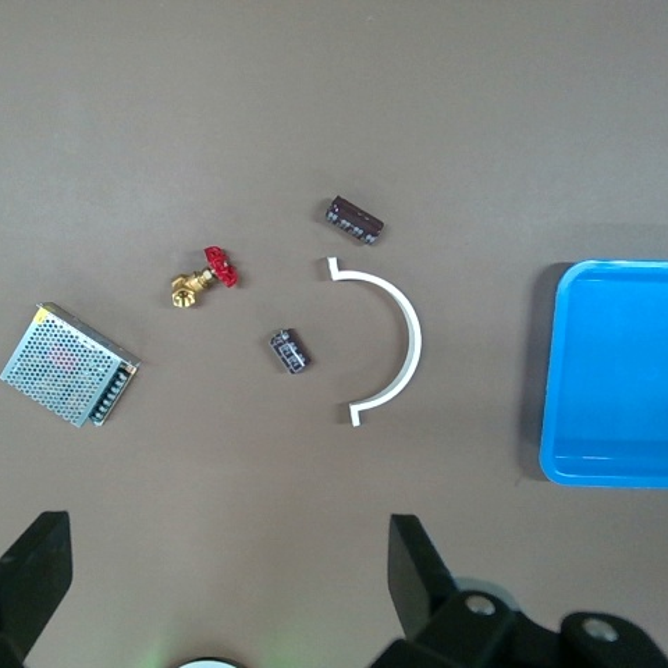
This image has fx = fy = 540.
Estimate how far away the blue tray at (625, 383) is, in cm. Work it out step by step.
Physical size: about 26.0 cm
Opposite edges: (621, 486), (626, 262)
Apparent size = sqrt((626 - 621)^2 + (486 - 262)^2) = 224 px
Distance from the camera = focal length * physical size / apparent size = 540 * 26.0 / 224 = 62.7 cm
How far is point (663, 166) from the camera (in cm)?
60.5
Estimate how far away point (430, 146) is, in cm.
60.4
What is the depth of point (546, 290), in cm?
62.6
